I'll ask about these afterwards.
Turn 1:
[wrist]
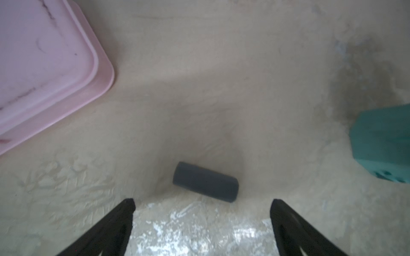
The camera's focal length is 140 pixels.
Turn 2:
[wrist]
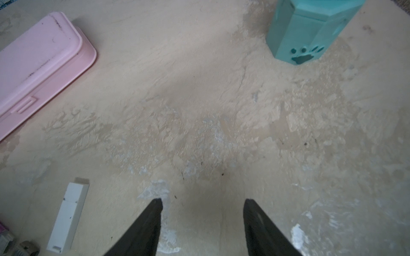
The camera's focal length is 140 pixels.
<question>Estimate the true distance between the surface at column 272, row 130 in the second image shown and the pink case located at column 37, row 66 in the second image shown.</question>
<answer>27.5 cm</answer>
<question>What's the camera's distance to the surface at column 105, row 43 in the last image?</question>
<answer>20.8 cm</answer>
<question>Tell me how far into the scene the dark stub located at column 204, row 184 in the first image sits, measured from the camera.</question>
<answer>11.9 cm</answer>
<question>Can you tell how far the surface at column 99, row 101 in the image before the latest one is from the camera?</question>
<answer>12.6 cm</answer>
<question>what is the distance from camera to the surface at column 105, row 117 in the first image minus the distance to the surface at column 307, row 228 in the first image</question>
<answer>5.6 cm</answer>
